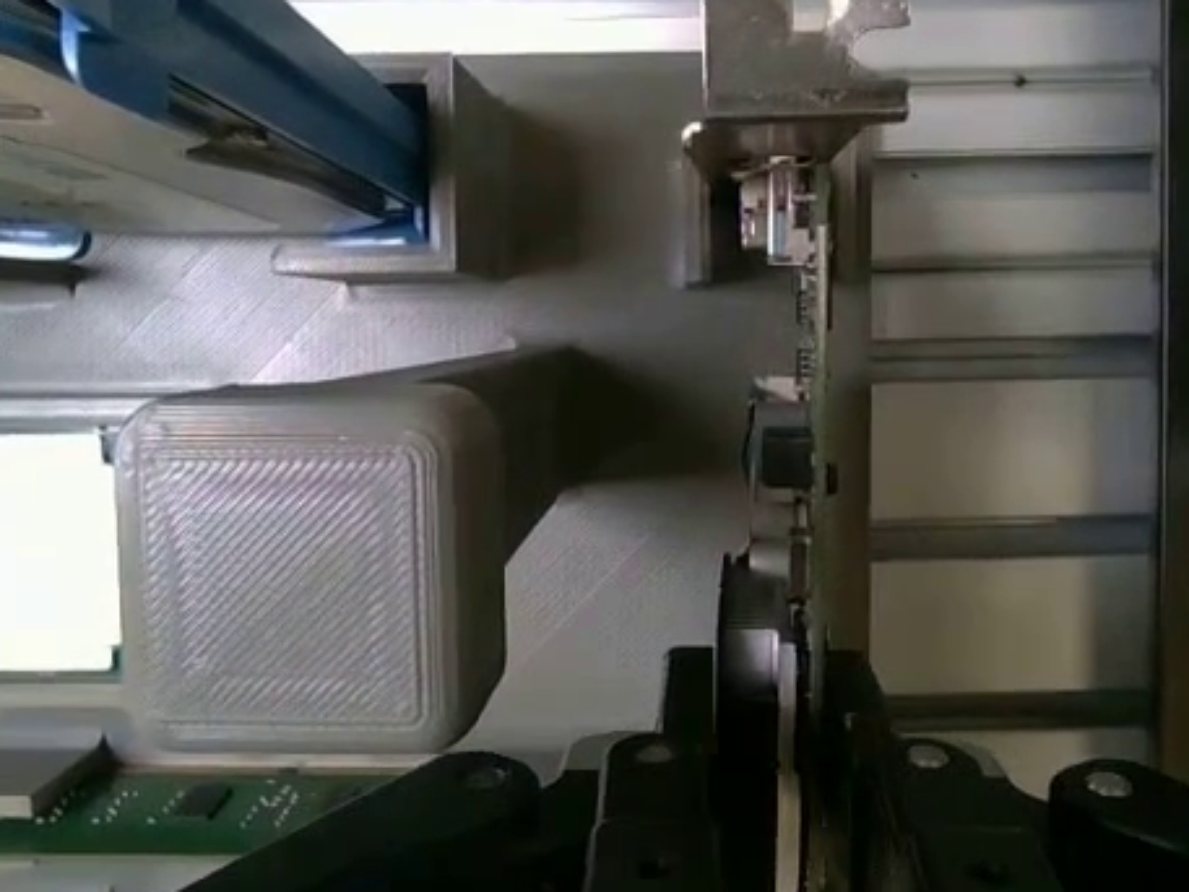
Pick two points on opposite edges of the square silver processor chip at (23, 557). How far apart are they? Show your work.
True size ≈ 5.0 cm
Opposite edges: (21, 430), (26, 674)
Size in the image = sqrt((26 - 21)^2 + (674 - 430)^2) = 244 px
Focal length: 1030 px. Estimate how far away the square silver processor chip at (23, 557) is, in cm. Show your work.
Distance = focal length * true size / size in the image = 1030 * 5.0 / 244 = 21.1 cm
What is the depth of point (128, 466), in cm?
7.5
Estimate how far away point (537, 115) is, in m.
0.21
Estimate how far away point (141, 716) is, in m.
0.08
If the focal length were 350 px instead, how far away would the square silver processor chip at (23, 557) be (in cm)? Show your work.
Distance = focal length * true size / size in the image = 350 * 5.0 / 244 = 7.2 cm
